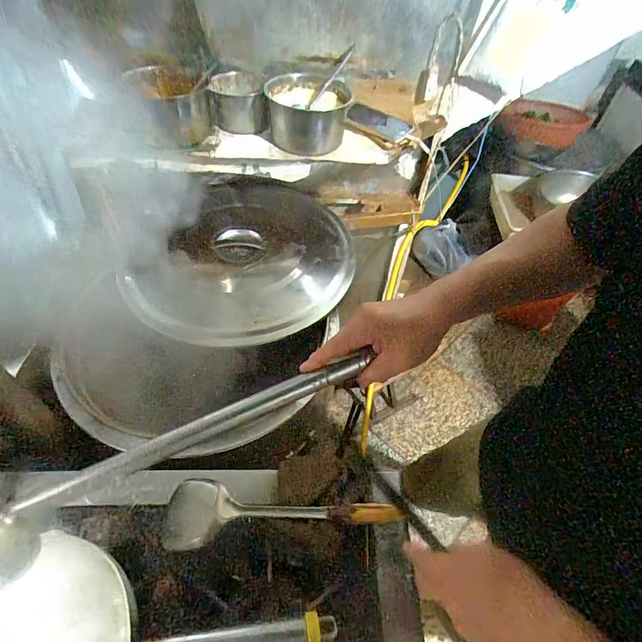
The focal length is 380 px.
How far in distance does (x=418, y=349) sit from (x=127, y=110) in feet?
2.225

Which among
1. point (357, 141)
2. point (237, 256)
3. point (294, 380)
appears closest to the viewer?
point (294, 380)

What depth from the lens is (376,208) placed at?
1.039 metres

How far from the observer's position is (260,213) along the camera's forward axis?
0.987 m

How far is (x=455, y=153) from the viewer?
1.021m

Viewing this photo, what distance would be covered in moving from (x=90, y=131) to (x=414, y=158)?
2.408 ft

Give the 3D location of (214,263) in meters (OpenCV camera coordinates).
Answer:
(-0.240, -0.129, 0.854)

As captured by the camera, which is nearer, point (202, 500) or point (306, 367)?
point (306, 367)

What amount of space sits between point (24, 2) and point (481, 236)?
1.840 meters

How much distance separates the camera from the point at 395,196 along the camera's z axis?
3.400 feet

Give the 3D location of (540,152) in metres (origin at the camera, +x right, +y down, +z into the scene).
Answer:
(0.979, -0.753, 1.695)

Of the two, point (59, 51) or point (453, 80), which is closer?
point (59, 51)

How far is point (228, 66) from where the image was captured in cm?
77.4

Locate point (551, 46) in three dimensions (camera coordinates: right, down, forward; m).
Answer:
(0.472, -0.563, 0.779)

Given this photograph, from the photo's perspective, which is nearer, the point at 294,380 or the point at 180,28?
the point at 294,380

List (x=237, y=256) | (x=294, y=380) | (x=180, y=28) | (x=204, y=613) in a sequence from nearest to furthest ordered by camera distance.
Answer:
(x=294, y=380) → (x=204, y=613) → (x=180, y=28) → (x=237, y=256)

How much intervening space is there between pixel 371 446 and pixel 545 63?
47.32 inches

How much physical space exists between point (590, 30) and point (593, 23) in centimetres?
1.1

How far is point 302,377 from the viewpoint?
0.412m

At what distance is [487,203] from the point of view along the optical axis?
70.47 inches

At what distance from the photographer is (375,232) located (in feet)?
3.893

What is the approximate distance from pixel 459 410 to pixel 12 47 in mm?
1633

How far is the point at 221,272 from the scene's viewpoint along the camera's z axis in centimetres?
88.0
